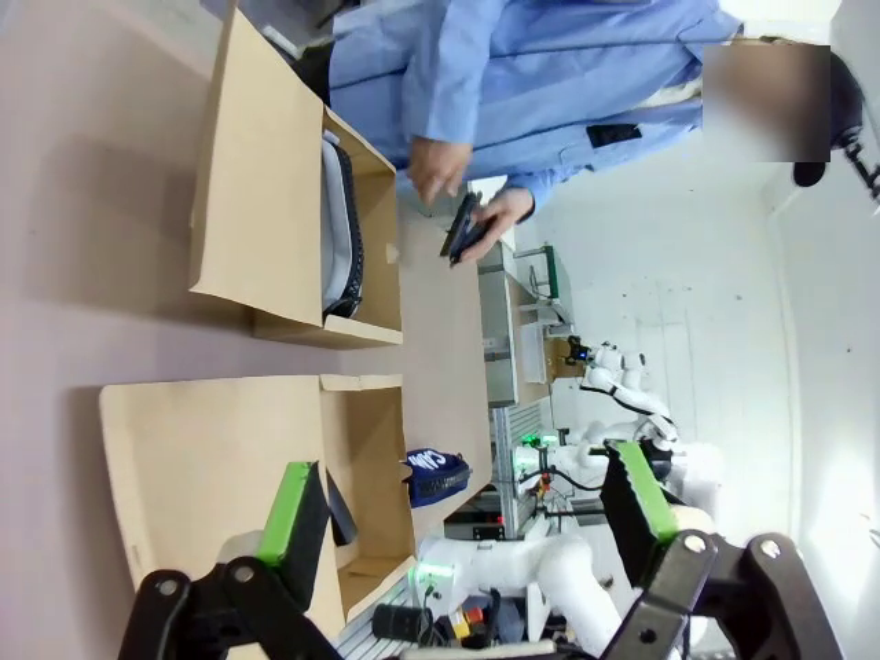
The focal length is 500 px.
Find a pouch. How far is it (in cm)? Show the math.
Position in the image: (437, 475)
Opposite edges: (434, 450), (442, 499)
Size in the image = sqrt((442 - 434)**2 + (499 - 450)**2) = 50 px
Real size ~ 8.1 cm
Depth = focal length * real size / size in the image = 500 * 8.1 / 50 = 81.0 cm
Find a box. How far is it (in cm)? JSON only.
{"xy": [208, 469], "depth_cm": 32.6}
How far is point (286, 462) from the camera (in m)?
0.387
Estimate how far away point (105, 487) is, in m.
0.294
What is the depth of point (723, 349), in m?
3.246
